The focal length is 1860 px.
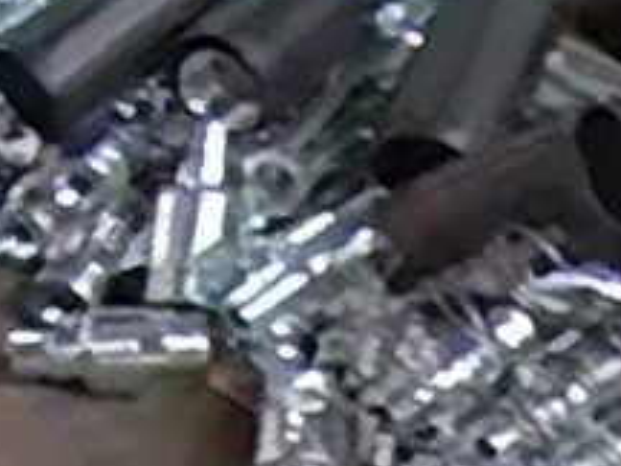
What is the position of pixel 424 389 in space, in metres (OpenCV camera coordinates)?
(0.026, 0.036, 0.433)

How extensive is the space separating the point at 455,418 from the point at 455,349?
0.054 feet

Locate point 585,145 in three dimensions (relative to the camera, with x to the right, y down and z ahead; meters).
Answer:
(0.062, -0.020, 0.426)

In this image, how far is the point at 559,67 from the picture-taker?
501mm

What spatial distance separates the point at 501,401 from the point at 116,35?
5.86 inches

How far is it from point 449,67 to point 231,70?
0.066 m

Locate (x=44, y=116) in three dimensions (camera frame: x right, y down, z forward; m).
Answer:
(-0.072, -0.032, 0.498)

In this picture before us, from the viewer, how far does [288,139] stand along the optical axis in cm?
49.9

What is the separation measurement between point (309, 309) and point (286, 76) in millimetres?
66

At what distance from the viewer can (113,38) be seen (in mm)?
499

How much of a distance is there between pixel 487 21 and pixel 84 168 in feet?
0.381

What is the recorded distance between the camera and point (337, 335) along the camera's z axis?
0.479 metres

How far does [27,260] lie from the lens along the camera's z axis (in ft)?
1.691

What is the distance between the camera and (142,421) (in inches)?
18.69

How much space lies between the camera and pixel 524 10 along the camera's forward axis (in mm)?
483

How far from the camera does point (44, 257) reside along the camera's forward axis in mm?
510

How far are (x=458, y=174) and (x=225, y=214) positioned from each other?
0.068 meters

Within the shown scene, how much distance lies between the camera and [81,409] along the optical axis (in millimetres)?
477
